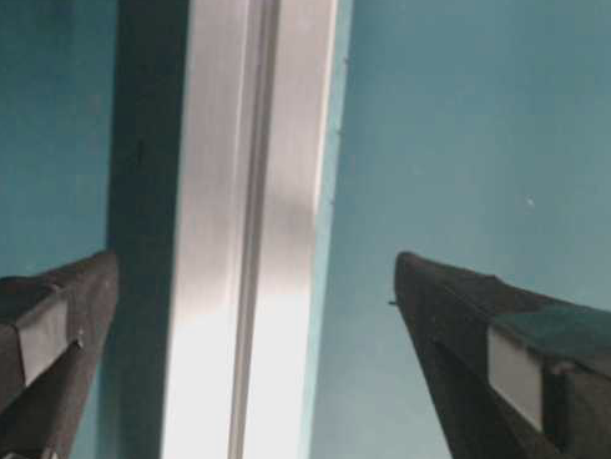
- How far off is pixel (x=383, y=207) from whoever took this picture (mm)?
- It's 223 mm away.
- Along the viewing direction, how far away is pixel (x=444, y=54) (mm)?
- 218 mm from the camera.
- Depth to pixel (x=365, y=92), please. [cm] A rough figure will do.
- Looks like 22 cm.
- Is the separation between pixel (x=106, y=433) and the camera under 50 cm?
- Yes
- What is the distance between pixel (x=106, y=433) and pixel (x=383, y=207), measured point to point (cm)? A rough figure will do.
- approx 10 cm
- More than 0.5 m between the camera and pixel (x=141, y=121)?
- No
